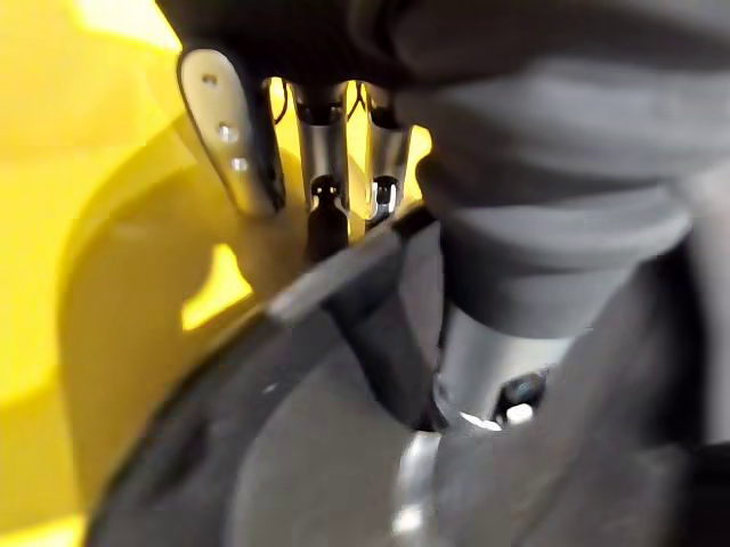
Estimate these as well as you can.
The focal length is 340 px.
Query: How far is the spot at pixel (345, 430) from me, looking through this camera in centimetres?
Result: 14.3 cm.
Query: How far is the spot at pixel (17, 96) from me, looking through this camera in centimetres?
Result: 14.2 cm.
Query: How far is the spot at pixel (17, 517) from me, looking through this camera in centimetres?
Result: 12.8 cm.
